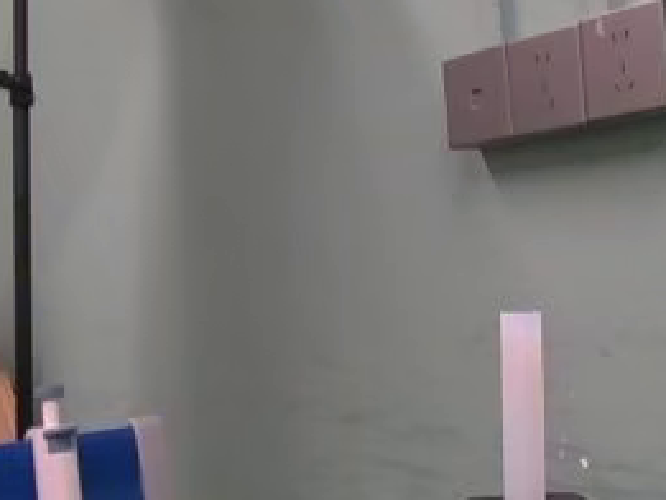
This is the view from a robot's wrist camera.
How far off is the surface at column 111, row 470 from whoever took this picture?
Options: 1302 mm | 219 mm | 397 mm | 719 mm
719 mm
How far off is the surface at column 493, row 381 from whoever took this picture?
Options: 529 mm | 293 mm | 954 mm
954 mm
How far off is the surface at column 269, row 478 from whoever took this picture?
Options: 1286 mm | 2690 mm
1286 mm
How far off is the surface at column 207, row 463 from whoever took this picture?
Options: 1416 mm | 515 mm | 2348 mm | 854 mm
1416 mm
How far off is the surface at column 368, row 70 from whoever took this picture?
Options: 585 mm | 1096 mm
1096 mm
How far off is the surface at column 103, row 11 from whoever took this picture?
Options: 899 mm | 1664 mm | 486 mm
1664 mm
